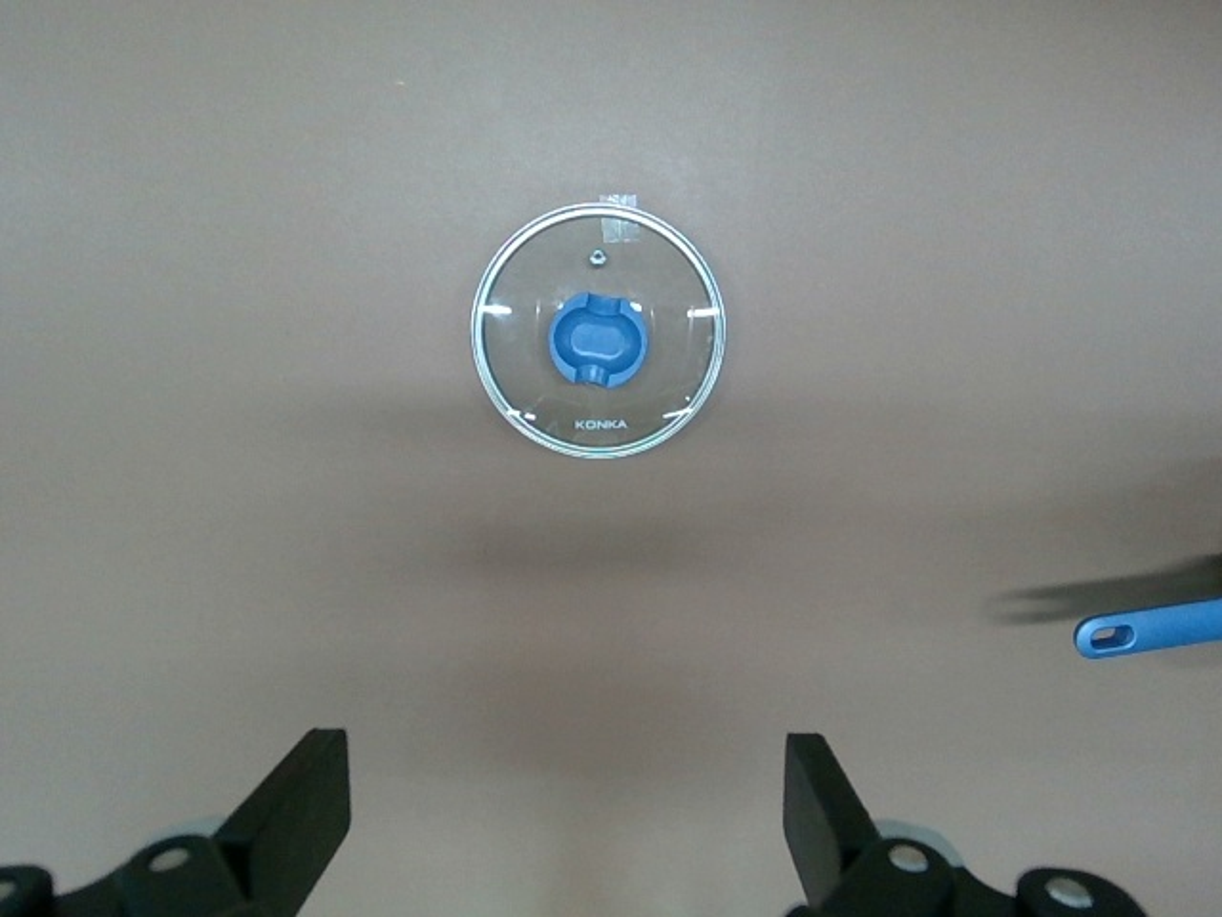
If the column index for the lid were accidentally copied from the pot handle, would it be too large or too small, with columns numbered left to right?
too large

Sweeping the pot handle farther from the lid: fingers go on which side of the pot handle, right or left, in the camera view?
left

